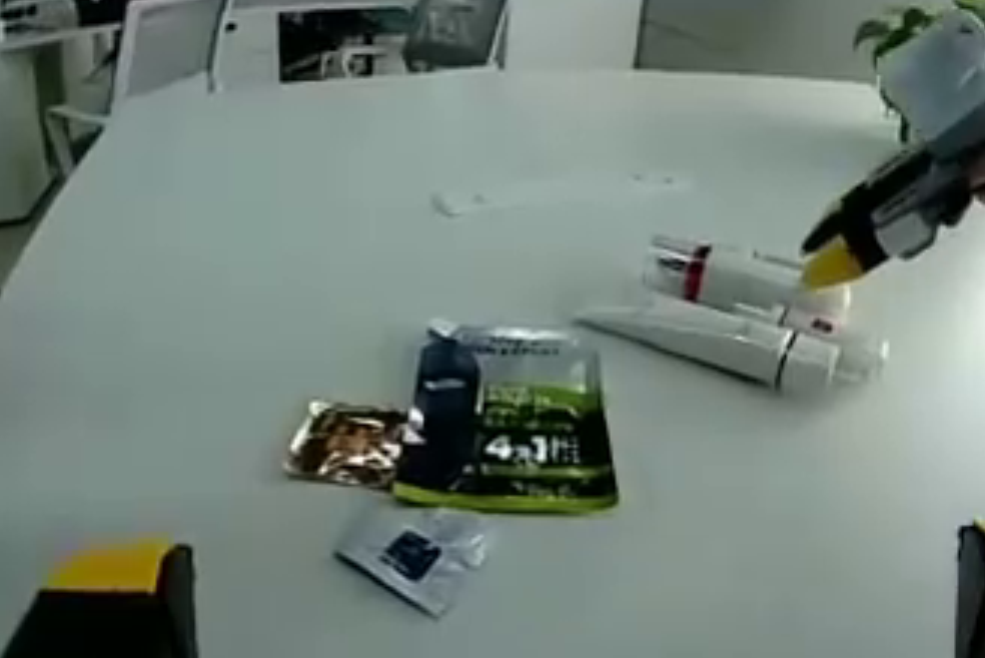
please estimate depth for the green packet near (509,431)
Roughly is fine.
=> 35 cm.
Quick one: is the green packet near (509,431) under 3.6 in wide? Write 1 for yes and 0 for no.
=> 0
